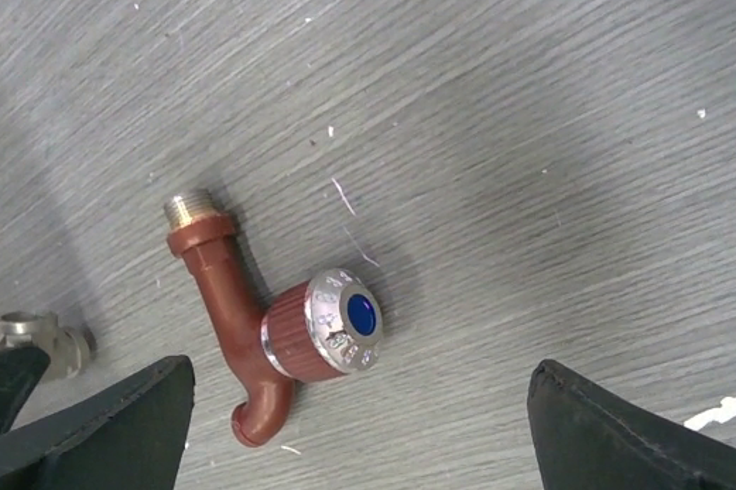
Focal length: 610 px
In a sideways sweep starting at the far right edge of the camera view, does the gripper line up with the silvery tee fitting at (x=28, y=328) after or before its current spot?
after
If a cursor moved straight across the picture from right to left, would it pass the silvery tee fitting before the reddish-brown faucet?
no
